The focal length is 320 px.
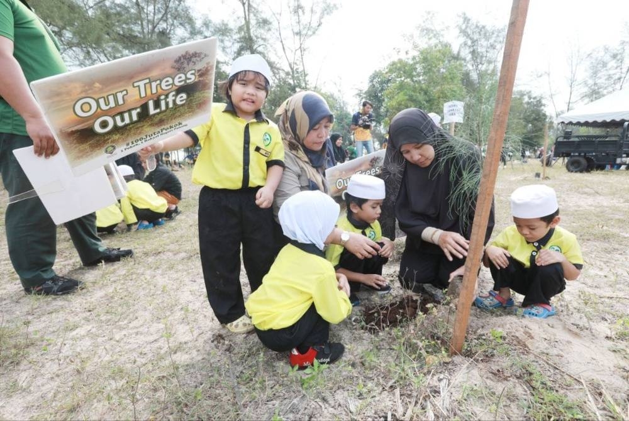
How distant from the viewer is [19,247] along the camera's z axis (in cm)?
227

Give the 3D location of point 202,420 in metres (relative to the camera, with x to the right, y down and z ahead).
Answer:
(-0.45, 0.84, 1.28)

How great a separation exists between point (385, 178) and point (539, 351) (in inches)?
69.4

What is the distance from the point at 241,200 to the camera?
172 cm

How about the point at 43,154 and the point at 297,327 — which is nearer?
the point at 297,327

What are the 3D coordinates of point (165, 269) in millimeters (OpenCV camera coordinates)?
(-1416, 557, 3043)

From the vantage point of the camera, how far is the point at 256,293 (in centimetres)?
157

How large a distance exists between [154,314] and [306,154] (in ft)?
4.99

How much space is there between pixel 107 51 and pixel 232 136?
1274 cm

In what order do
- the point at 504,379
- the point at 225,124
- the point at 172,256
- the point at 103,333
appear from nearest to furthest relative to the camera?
the point at 504,379, the point at 225,124, the point at 103,333, the point at 172,256

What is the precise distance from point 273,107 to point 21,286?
54.3 feet

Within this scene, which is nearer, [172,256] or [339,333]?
[339,333]

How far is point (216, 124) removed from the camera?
165cm

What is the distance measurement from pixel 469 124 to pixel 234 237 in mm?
1425

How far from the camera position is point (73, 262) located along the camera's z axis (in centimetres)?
331

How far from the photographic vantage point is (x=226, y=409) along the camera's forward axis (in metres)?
1.33

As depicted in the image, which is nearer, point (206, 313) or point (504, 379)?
point (504, 379)

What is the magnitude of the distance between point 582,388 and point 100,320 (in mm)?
2646

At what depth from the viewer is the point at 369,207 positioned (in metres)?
2.14

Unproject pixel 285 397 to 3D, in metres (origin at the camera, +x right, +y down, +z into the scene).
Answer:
(-0.13, 0.82, 1.40)

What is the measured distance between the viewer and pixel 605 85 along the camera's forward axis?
1728 cm

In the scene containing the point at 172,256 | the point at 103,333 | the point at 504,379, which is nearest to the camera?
the point at 504,379

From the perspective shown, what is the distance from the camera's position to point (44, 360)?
1.75 meters
